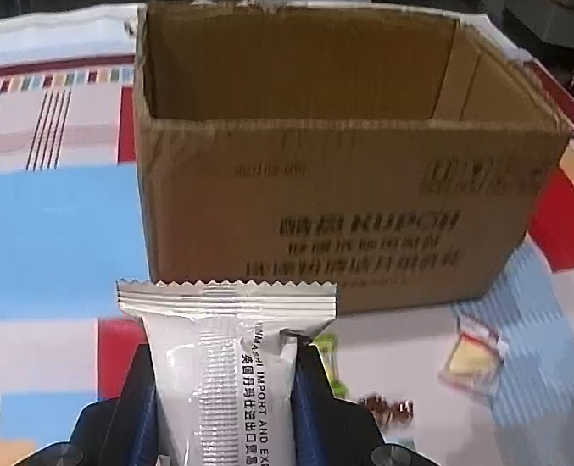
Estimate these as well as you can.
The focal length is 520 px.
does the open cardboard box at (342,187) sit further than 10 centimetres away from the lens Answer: Yes
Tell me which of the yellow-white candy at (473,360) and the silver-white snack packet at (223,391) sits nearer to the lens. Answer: The silver-white snack packet
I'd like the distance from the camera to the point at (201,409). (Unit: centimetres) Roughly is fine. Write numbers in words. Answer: Ten centimetres
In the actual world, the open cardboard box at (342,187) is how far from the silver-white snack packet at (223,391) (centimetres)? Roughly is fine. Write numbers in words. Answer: Seventeen centimetres
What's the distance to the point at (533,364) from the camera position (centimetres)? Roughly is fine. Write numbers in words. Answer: Thirty-three centimetres
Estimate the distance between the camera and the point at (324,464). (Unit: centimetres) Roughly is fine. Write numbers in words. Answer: Eight centimetres
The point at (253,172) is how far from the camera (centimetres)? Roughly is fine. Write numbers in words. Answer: Twenty-three centimetres
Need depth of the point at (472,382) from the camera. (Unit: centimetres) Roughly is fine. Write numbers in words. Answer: Thirty-one centimetres
